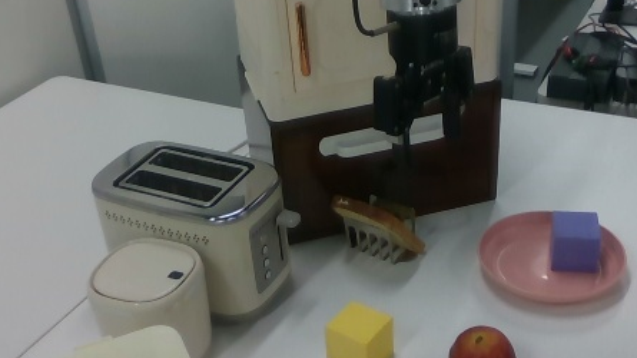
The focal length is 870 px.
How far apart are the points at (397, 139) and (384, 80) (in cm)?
7.3
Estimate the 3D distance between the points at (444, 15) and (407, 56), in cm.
5.8
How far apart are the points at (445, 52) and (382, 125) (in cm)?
10.1
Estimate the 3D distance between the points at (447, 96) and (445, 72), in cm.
6.1
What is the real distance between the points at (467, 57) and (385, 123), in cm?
13.7
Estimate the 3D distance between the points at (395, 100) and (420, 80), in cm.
4.3
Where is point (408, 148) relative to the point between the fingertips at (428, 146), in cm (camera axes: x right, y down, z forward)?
-2.8, 0.3, -4.3
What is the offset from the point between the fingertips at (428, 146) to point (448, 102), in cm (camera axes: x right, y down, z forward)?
2.5, -5.2, 1.3
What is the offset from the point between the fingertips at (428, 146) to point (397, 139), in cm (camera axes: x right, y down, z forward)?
-4.1, -0.6, -4.4
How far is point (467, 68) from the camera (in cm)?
99.7
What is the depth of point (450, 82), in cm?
97.3
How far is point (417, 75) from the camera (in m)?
0.940
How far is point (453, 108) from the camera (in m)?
1.013
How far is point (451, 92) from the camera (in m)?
0.988
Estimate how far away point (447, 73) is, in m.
0.962
